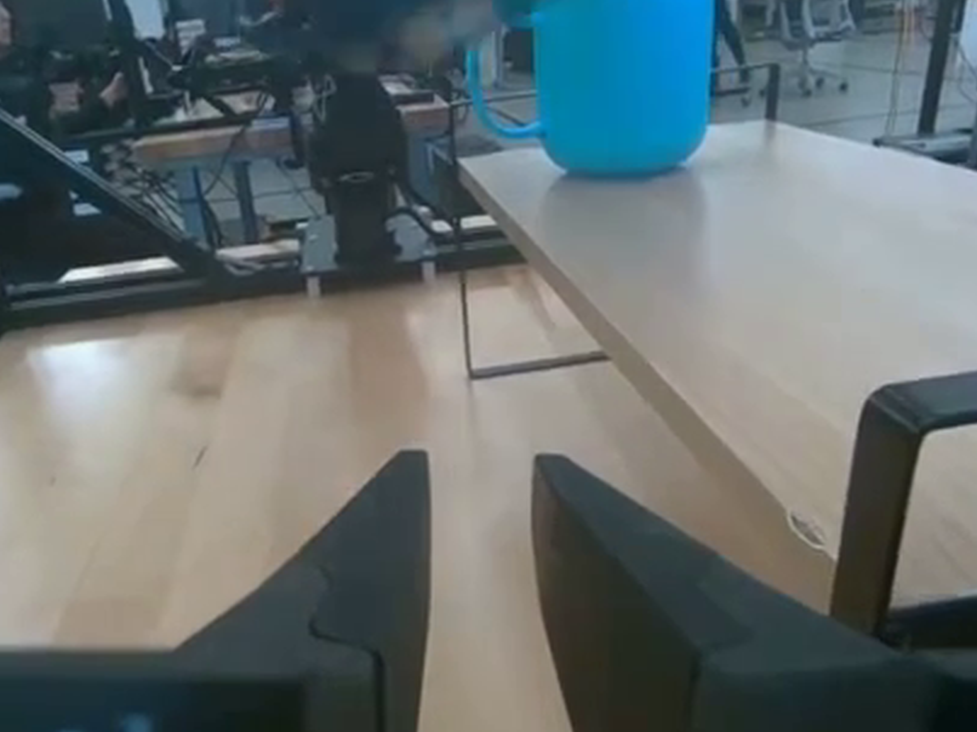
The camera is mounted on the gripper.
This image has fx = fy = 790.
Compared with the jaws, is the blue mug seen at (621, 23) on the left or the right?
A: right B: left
A: right
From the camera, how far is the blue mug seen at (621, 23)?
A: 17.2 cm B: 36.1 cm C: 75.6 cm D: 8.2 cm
B: 36.1 cm
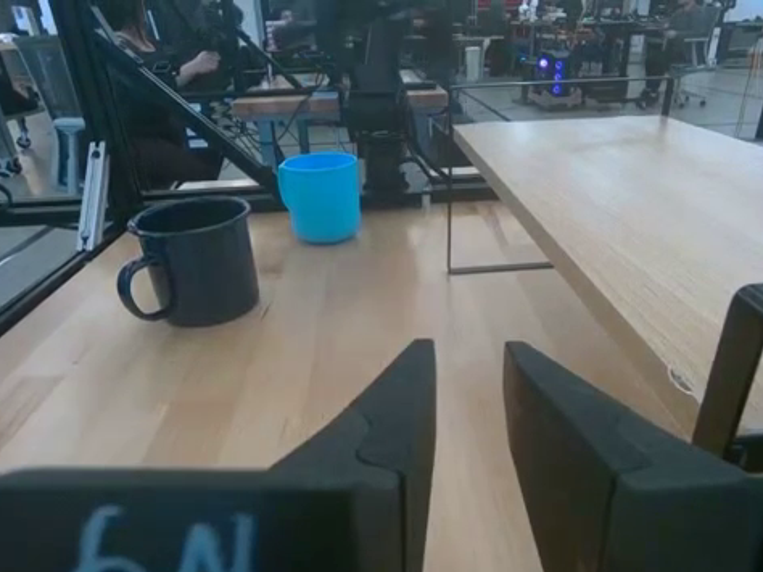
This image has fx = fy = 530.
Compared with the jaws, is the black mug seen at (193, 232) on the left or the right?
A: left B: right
A: left
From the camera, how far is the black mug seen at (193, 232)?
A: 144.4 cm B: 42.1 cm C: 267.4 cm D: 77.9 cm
B: 42.1 cm
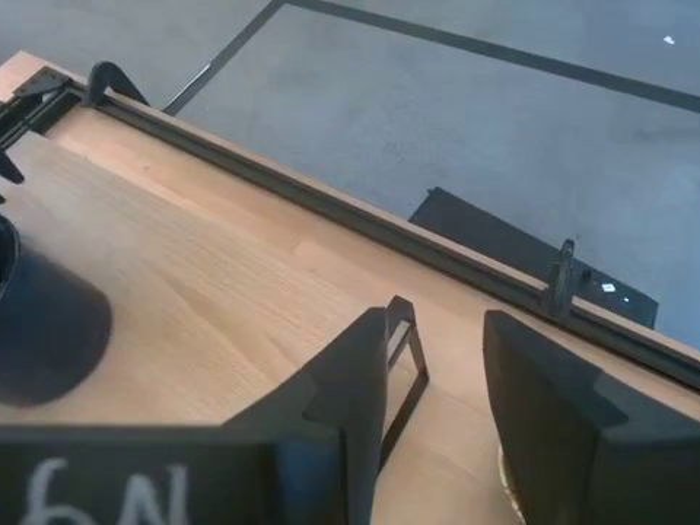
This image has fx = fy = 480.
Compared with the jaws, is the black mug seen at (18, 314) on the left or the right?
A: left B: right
A: left
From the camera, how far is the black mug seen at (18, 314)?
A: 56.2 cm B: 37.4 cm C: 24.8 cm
C: 24.8 cm
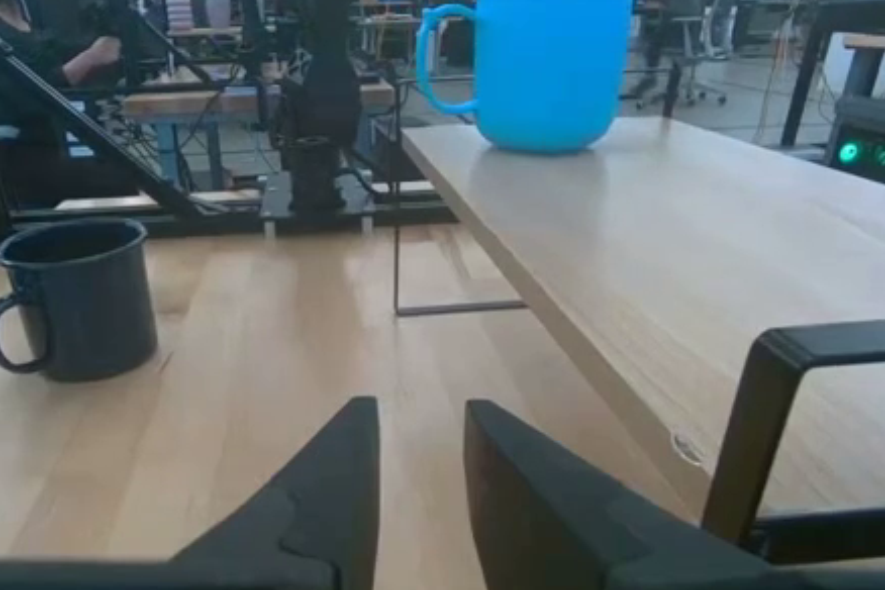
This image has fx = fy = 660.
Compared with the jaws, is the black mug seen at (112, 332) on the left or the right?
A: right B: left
B: left
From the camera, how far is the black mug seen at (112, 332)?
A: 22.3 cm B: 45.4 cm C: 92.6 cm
B: 45.4 cm
